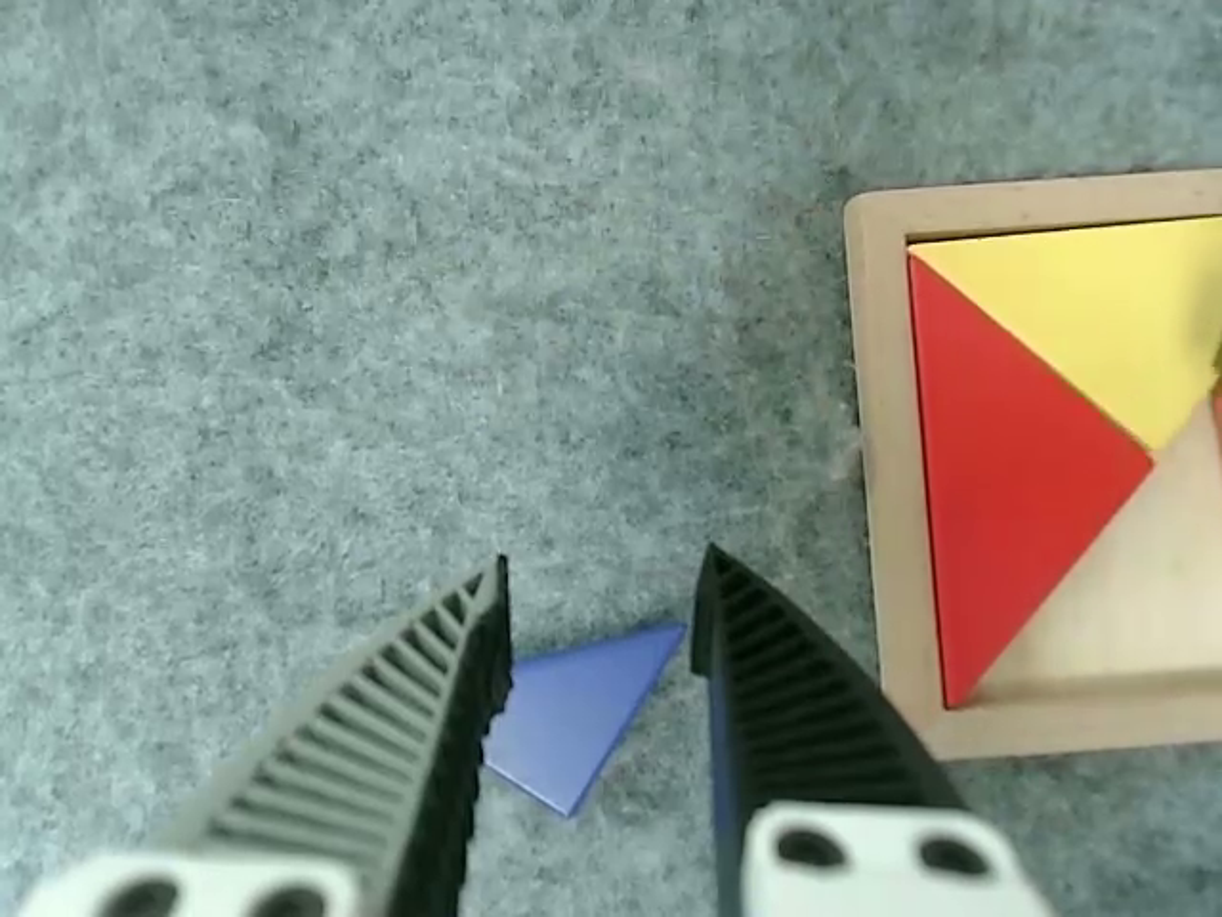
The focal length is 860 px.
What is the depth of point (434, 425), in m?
0.19
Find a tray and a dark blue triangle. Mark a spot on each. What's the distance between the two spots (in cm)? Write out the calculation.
Tray: at (877, 440), depth ≈ 18.0 cm
Dark blue triangle: at (575, 713), depth ≈ 17.5 cm
Gap across the image ≈ 8.4 cm
Depth gap = 18.0 − 17.5 = 0.5 cm
Straight-line distance = √(gap across the image² + depth gap²) = √(8.4² + 0.5²) = 8.4 cm
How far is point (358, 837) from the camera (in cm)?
7.7
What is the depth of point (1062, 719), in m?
0.18
